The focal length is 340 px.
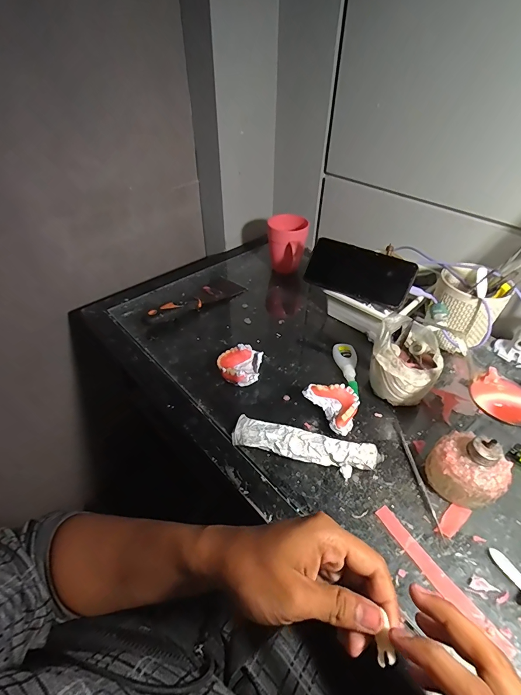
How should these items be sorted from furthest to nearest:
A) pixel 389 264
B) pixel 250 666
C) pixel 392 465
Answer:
1. pixel 389 264
2. pixel 392 465
3. pixel 250 666

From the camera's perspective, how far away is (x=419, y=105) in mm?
569

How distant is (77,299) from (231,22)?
21.61 inches

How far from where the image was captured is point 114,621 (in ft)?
1.047

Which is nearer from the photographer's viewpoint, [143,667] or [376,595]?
[376,595]

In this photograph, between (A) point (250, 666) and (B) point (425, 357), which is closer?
(A) point (250, 666)

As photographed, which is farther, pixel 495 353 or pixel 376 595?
pixel 495 353

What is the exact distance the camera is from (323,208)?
741 mm

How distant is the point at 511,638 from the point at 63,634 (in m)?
0.405

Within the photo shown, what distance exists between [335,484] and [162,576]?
0.205 meters

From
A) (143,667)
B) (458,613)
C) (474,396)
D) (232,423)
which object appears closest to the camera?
(458,613)

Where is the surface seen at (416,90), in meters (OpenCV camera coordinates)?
(0.248, -0.407, 0.562)

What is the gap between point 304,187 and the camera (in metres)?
0.739

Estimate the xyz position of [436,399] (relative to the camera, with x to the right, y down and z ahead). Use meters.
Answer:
(0.246, 0.073, 0.483)

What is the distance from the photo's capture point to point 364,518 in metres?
0.364

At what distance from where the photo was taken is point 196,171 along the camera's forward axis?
2.407 ft

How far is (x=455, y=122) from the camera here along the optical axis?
1.799 feet

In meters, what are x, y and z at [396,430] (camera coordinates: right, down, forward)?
(0.178, 0.109, 0.448)

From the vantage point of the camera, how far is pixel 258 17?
0.595 meters

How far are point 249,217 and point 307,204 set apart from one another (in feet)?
0.438

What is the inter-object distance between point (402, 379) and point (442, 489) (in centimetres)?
13.1

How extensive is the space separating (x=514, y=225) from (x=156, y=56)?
0.626 meters

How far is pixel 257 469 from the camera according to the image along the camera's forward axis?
1.335 ft
